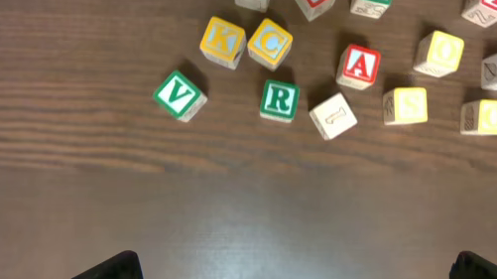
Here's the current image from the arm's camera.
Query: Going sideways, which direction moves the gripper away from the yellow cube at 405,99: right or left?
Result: Left.
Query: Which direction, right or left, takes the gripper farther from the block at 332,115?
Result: Left.
